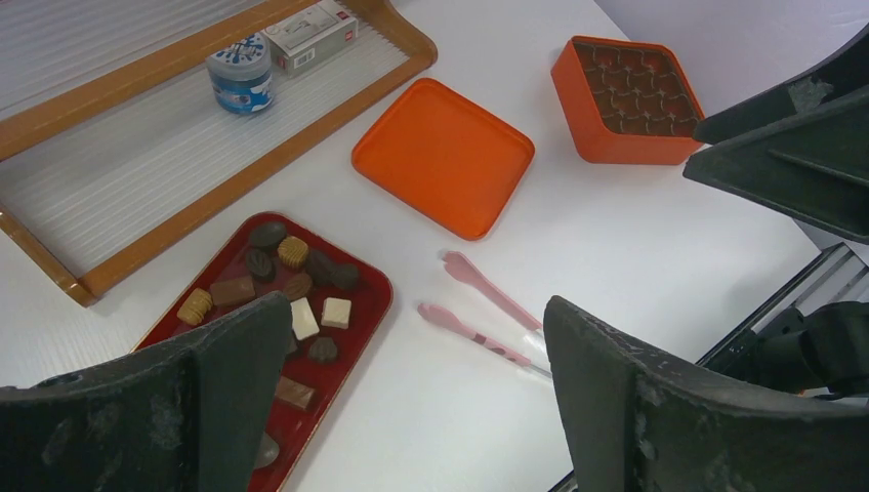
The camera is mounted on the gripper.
- Answer true or false: in the wrist camera view, the gripper is to the right of the blue-capped jar.
- True
- Suppose two copies of the blue-capped jar slid sideways at the same speed in opposite directions. Which way, left or right, is the one that exits the photo last going?
- Right
- If you pull the dark red tray located at column 291, row 425 toward the centre of the photo, on which side of it are you, left or right?
- Right
